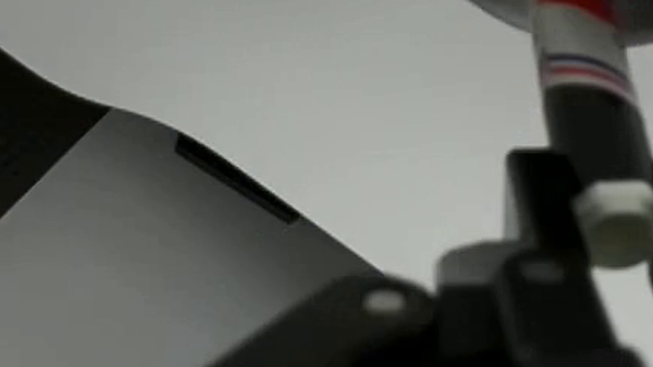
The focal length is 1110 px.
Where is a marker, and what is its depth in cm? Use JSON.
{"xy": [594, 122], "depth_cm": 16.4}
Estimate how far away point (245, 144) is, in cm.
49.3
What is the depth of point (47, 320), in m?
0.788
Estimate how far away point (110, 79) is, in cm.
50.1
